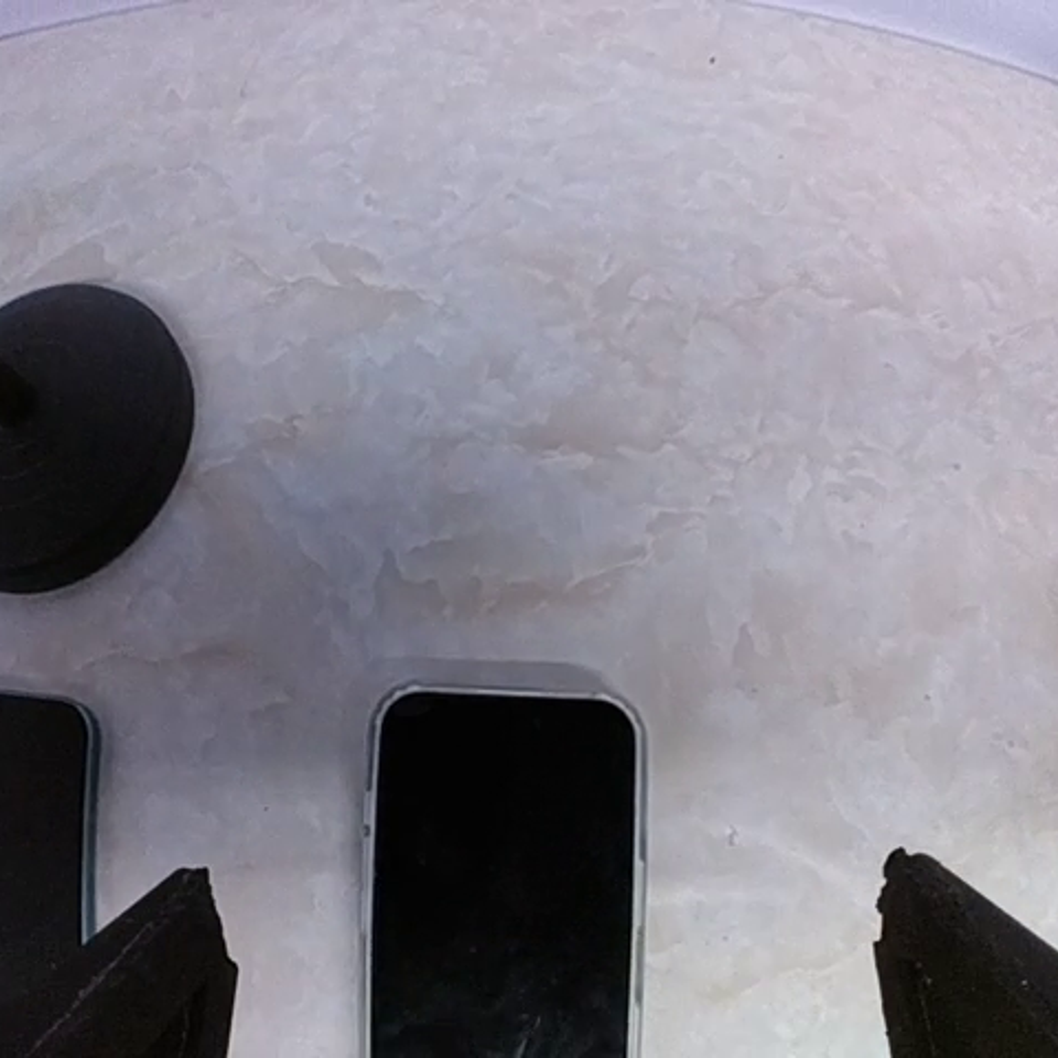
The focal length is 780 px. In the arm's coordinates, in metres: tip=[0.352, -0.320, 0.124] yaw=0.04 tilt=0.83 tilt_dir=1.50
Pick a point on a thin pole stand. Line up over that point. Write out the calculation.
Thin pole stand: at (51, 424)
Going straight down, the gripper lands at: (503, 867)
Error right in the image ≈ -0.147 m
Error up in the image ≈ 0.127 m
Image right, in the arm's axes = (cos(yaw), sin(yaw)) = (cos(0.04), sin(0.04)) = (0.999, 0.040)
Image up, in the arm's axes = (-sin(yaw), cos(yaw)) = (-0.040, 0.999)
Move = error right · image right + error up · image up = -0.147 · (0.999, 0.040) + 0.127 · (-0.040, 0.999) = (-0.152, 0.121) m
Goal = tip + move = (0.352, -0.320) + (-0.152, 0.121) = (0.200, -0.199) m
Length of the move = √((-0.152)² + 0.121²) = 0.194 m
Lined up to begin with (within 0.02 m)? 0.194 ≥ 0.02, so no
